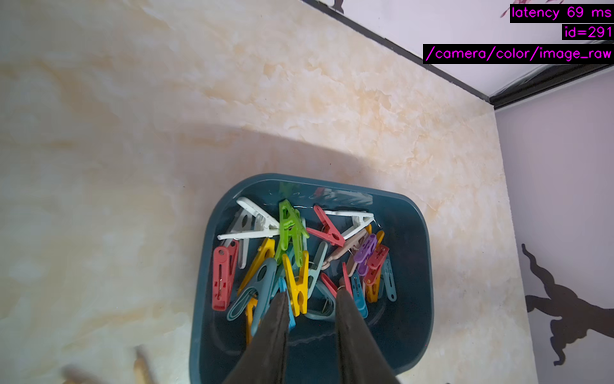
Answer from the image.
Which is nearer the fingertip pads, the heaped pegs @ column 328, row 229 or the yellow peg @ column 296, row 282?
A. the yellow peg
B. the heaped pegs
A. the yellow peg
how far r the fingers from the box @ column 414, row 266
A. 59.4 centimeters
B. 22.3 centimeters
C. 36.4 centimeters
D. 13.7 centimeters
B. 22.3 centimeters
